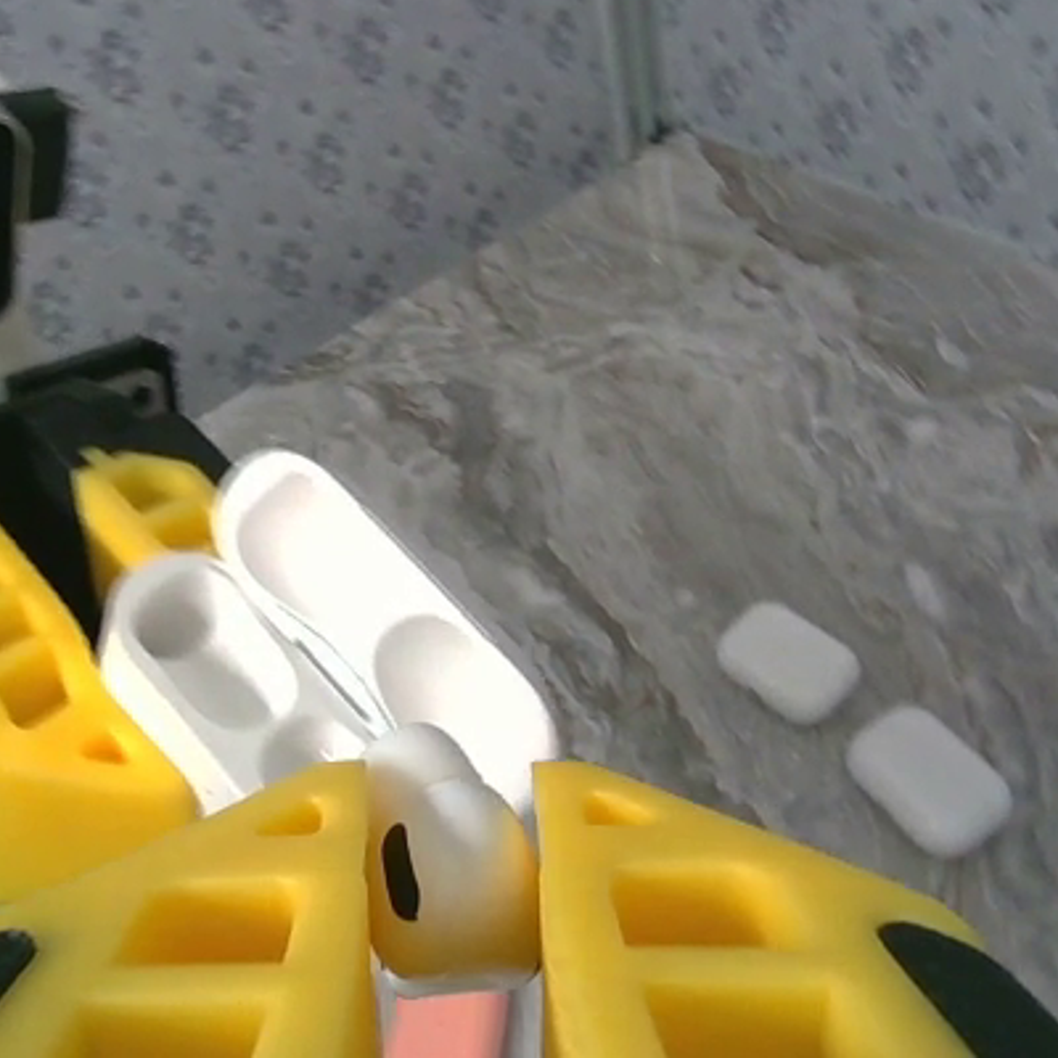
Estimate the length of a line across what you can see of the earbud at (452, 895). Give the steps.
Physical span ~ 2.2 cm
Edge pixels: (446, 735), (457, 991)
Span in pixels = sqrt((457 - 446)**2 + (991 - 735)**2) = 256 px
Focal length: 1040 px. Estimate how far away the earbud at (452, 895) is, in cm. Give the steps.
Depth = focal length * physical span / span in pixels = 1040 * 2.2 / 256 = 8.9 cm
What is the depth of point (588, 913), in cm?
6.5
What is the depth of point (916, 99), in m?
0.691
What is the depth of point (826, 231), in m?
0.728
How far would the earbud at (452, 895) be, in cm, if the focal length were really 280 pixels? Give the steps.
Depth = focal length * physical span / span in pixels = 280 * 2.2 / 256 = 2.4 cm
